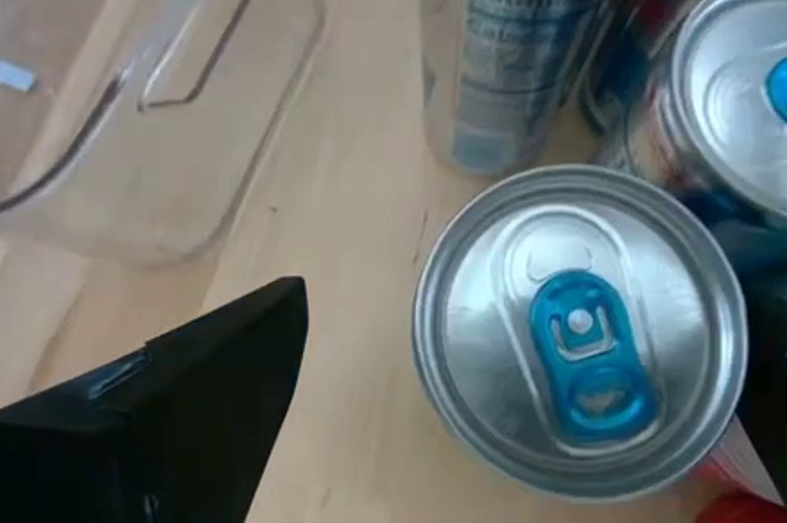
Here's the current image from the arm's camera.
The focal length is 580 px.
How far is the silver soda can @ (x=581, y=314) from me, looking through this camera? Give it in centimetres. Tell me briefly.
=> Somewhere near 8.9 cm.
Give your best guess for how wide the silver soda can @ (x=581, y=314) is. Give it in centimetres. Tell me briefly.
=> About 5.0 cm.
